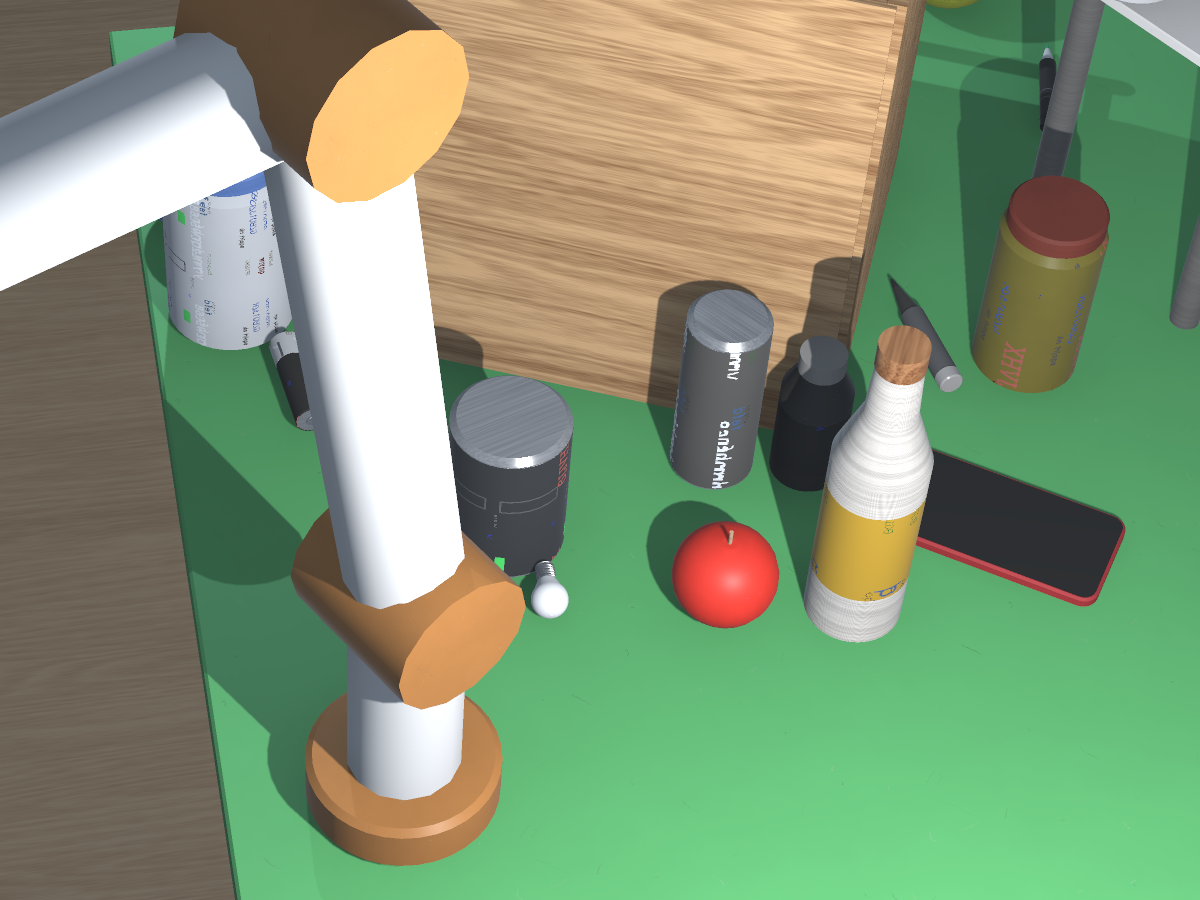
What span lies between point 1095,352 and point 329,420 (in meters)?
0.73

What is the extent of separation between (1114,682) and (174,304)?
2.111ft

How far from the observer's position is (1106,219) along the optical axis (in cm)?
186.1

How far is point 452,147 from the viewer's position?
1796 mm

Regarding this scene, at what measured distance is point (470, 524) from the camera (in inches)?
70.32

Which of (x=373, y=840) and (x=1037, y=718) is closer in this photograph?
(x=373, y=840)

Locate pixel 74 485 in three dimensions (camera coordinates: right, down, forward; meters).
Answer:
(-0.538, 0.036, 3.035)

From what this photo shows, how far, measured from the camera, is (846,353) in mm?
1820

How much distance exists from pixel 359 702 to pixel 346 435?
0.806 ft

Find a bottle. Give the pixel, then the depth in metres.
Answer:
(873, 498), 1.703 metres

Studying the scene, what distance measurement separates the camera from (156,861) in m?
2.74

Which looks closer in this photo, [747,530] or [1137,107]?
[747,530]

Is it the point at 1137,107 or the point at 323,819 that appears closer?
the point at 323,819

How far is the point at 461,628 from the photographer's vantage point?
154.1 centimetres

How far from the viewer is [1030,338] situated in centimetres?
190.4

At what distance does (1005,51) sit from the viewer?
2.18 m

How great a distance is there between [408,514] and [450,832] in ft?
0.87

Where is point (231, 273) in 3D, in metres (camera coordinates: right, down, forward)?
(-0.232, -0.111, 1.869)
